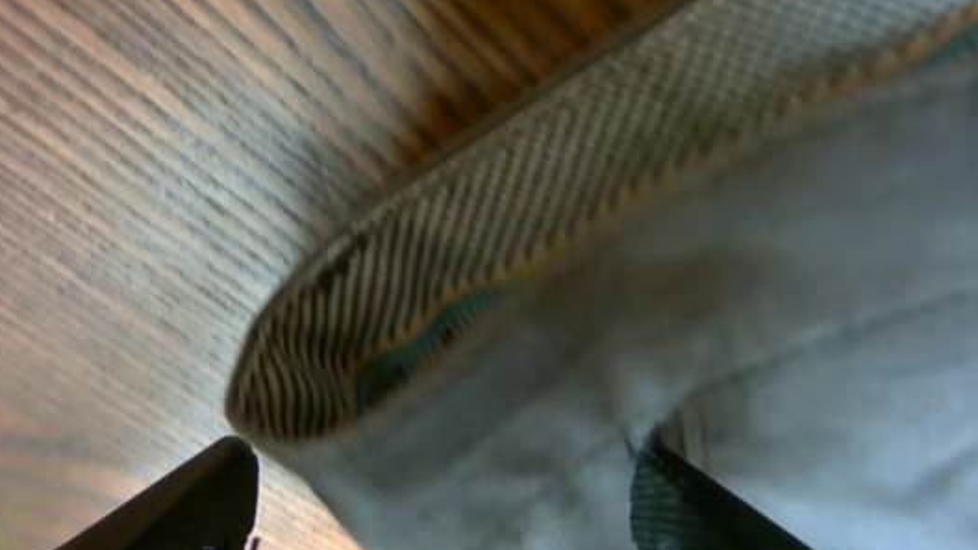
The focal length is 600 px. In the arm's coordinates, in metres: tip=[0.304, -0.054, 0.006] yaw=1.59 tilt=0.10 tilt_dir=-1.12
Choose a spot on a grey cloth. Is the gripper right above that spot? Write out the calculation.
Grey cloth: at (806, 302)
Spot straight below the gripper: (443, 464)
Error right in the picture ≈ 0.052 m
Error up in the picture ≈ 0.029 m
Picture right, in the arm's axes = (cos(yaw), sin(yaw)) = (cos(1.59), sin(1.59)) = (-0.019, 1.000)
Picture up, in the arm's axes = (-sin(yaw), cos(yaw)) = (-1.000, -0.019)
Move = error right × picture right + error up × picture up = 0.052 × (-0.019, 1.000) + 0.029 × (-1.000, -0.019) = (-0.030, 0.051) m
Goal = tip + move = (0.304, -0.054) + (-0.030, 0.051) = (0.274, -0.003) m
Distance to move = √((-0.030)² + 0.051²) = 0.059 m
Lined up (within 0.02 m)? 0.059 ≥ 0.02, so no
